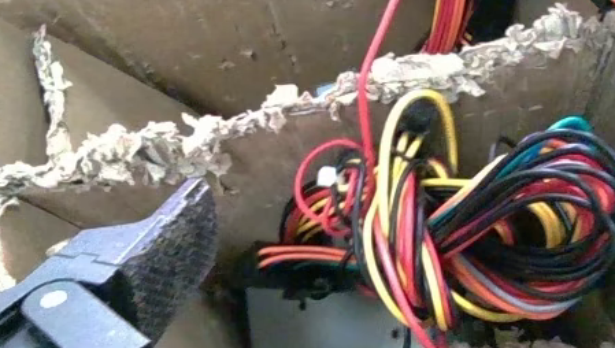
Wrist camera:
1. Estimate the true distance between the surface at (504, 193) and the surface at (488, 23). Give it in metres.
0.122
2. Estimate the true distance between the surface at (232, 73) and the surface at (563, 22). Give it in metres.
0.176
3. Estimate the true distance between the surface at (488, 47) and the surface at (99, 289). Give it in metres.
0.123
4. Which object lies further away from the lens, the surface at (488, 23) or the surface at (504, 193)?
surface at (488, 23)
5. Need depth of the surface at (99, 289) from the camera. Give it in metres.
0.106
6. Find the depth of the surface at (488, 47). Give it in metres.
0.170
7. Estimate the camera's range to the surface at (614, 88). Give it in metres.
0.185
8. Which is at less depth: the surface at (563, 22) or the surface at (232, 73)?
surface at (563, 22)
